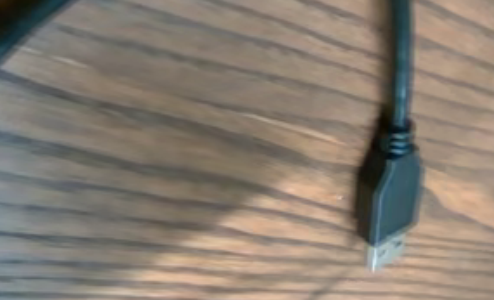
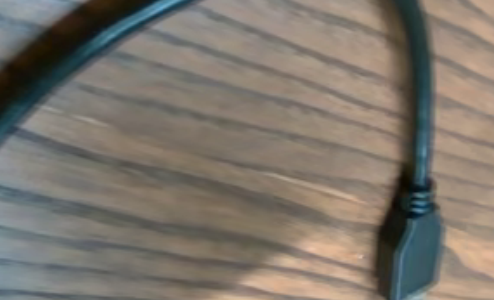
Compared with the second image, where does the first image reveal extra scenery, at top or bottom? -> bottom
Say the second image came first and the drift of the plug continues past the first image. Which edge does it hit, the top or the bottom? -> the top
